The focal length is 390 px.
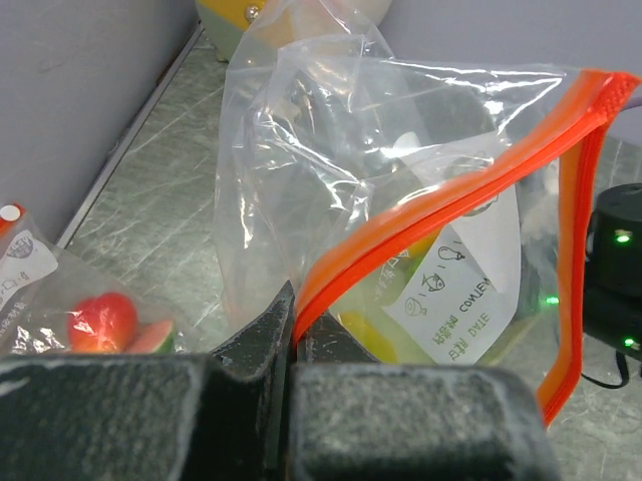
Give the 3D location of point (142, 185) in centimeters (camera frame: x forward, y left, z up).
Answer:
(51.1, 23.1, 7.5)

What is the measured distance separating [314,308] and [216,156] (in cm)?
49.6

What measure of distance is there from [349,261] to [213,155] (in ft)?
1.713

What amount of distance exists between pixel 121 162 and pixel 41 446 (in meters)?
0.559

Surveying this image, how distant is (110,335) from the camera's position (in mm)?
367

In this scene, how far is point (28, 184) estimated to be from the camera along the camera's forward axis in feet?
1.369

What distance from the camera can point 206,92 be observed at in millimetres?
591

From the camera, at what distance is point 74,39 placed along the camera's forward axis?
414 mm

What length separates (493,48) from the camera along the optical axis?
25.27 inches

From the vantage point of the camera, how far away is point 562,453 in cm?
46.9

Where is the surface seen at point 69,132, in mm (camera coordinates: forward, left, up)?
(455, 293, 129)

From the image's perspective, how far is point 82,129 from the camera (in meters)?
0.475

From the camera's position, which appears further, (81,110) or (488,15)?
(488,15)

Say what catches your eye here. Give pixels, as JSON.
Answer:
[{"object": "upright bag", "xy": [341, 150]}]

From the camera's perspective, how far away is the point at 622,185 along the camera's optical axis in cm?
28.0

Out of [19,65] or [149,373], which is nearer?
[149,373]

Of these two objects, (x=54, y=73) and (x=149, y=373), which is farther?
(x=54, y=73)

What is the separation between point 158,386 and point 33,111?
1.555 ft
